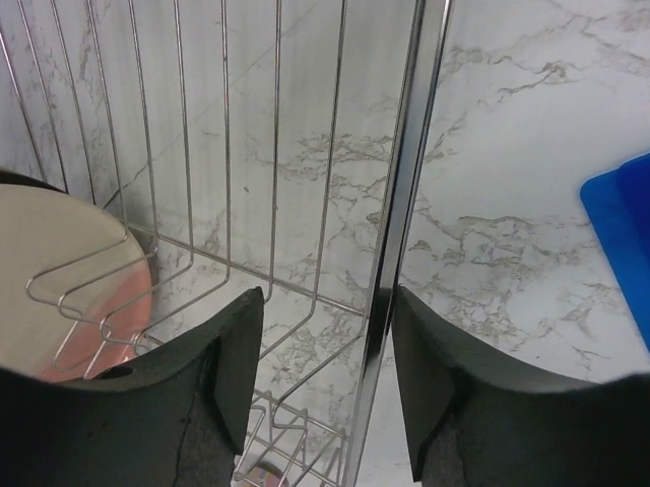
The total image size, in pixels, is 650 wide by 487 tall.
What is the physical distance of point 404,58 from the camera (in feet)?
0.584

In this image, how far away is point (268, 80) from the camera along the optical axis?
21.2cm

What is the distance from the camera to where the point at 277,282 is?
271 mm

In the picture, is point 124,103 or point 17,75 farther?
point 17,75

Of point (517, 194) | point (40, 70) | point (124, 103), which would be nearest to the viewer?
point (517, 194)

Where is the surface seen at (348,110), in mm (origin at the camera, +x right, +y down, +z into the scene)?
(9, -68, 200)

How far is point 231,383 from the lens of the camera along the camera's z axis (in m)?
0.102

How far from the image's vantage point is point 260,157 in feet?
0.774

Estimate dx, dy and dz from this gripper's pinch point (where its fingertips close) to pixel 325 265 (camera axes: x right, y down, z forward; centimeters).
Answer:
(-0.2, -0.6, 9.9)

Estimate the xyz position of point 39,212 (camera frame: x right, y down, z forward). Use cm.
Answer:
(-17.0, -1.9, 23.0)

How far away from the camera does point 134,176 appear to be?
0.292 metres

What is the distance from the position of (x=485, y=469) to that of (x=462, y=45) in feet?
0.527

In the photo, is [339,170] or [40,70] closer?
[339,170]

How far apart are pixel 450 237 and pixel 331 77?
0.101 metres

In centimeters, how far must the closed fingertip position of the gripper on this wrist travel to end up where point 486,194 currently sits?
9.5

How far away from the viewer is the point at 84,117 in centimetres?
28.9

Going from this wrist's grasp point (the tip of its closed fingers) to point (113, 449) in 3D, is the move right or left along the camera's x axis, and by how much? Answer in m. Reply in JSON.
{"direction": "left", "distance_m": 0.029}

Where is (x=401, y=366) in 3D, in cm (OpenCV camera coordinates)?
(2.3, 4.0, 12.9)

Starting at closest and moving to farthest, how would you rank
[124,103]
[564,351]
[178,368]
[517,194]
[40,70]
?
1. [178,368]
2. [517,194]
3. [564,351]
4. [124,103]
5. [40,70]

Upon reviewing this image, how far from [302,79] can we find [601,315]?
0.187 metres

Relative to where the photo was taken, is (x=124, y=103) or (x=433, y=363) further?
(x=124, y=103)

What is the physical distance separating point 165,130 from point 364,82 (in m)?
0.143

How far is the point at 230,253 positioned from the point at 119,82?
0.439 feet

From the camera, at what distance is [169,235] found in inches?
11.95

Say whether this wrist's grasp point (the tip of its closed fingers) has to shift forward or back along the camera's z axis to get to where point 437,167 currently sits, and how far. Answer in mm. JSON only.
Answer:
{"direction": "forward", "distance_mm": 43}

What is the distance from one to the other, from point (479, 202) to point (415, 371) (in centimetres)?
11.1

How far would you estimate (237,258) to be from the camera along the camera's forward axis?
0.922ft
